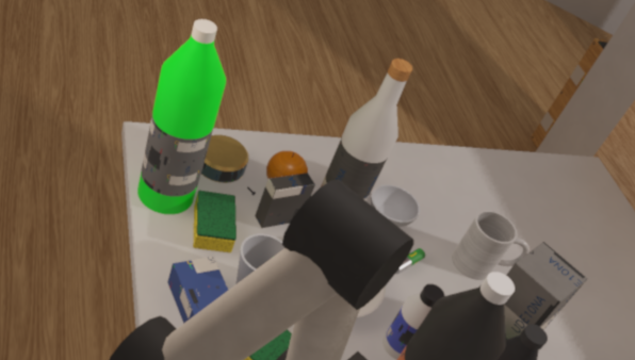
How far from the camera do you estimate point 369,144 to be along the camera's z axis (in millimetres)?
1124

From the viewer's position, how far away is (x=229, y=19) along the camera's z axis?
2.875 metres

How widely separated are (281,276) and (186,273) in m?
0.496

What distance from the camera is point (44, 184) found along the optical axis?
203.6cm

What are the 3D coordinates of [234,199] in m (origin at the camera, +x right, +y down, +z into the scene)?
(-0.126, 0.030, 1.173)

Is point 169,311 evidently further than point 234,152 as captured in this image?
No

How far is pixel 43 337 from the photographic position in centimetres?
171.8

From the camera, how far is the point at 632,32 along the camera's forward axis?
2248mm

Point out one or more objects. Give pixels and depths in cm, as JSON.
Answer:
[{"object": "can", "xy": [225, 160], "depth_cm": 123.0}, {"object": "box", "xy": [283, 199], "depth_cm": 116.7}]

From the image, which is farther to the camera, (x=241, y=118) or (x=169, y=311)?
(x=241, y=118)

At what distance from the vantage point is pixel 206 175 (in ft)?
4.036

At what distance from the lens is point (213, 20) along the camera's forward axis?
283.8 cm

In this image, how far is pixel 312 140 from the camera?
54.68 inches

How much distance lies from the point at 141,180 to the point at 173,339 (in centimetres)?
57.8

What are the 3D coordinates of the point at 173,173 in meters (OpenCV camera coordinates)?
(-0.206, -0.010, 1.099)

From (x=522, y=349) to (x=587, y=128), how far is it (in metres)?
1.575

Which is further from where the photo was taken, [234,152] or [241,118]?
[241,118]

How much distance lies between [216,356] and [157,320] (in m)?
0.069
